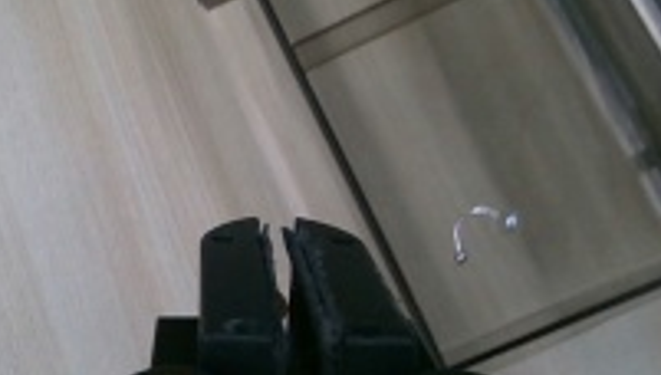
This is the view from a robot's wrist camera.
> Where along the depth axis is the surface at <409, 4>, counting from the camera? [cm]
About 20.7cm
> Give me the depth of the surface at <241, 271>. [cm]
About 8.6cm
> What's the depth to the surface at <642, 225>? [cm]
About 20.0cm
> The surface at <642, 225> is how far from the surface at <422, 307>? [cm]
About 6.0cm
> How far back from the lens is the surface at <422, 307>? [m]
About 0.191m
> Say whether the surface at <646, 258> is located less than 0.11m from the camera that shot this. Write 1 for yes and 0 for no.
0
